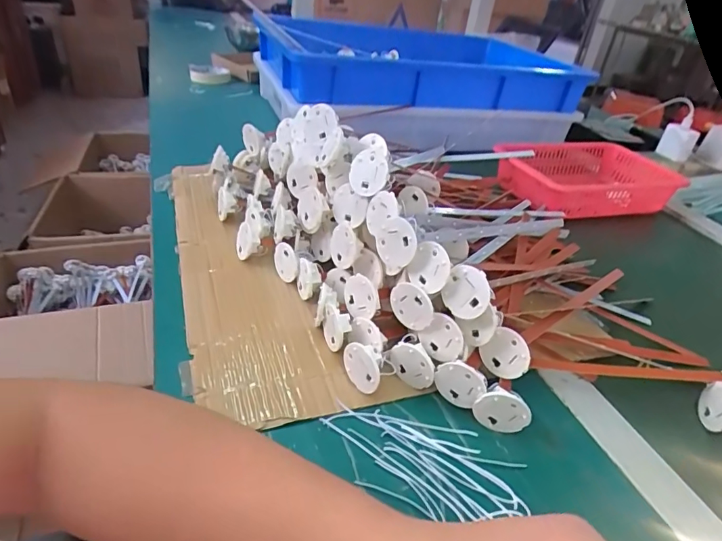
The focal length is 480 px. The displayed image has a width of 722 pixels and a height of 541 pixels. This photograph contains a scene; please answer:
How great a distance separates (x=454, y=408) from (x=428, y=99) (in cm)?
55.3

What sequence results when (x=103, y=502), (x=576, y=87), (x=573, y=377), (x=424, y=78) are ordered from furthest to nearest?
(x=576, y=87), (x=424, y=78), (x=573, y=377), (x=103, y=502)

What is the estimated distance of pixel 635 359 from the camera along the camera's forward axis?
0.43 m

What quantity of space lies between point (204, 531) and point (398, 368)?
18.6 cm

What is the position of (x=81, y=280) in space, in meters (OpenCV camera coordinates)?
(-0.642, 0.023, 1.113)

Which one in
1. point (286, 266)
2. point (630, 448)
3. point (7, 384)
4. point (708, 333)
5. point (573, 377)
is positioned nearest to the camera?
point (7, 384)

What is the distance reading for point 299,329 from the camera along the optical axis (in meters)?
0.43

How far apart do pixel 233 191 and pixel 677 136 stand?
70.7 centimetres

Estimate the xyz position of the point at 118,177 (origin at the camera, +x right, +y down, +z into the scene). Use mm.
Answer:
(-678, -260, 1354)

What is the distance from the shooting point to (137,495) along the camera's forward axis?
23.6 centimetres

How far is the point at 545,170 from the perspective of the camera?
79.6cm

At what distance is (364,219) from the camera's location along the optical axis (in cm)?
40.8

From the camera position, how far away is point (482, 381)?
34.3cm

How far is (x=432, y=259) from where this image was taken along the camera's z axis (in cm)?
35.6

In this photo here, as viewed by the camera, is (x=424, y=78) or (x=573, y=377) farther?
(x=424, y=78)

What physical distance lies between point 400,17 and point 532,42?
13.98 inches

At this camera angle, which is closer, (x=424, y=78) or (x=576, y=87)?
(x=424, y=78)

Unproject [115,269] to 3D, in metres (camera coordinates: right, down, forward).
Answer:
(-0.576, -0.002, 1.138)

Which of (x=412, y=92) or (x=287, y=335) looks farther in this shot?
(x=412, y=92)

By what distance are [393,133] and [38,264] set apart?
86.7 centimetres

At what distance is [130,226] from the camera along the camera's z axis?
147.2 centimetres

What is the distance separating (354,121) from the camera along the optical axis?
0.68 metres

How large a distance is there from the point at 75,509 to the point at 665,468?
38.0 centimetres
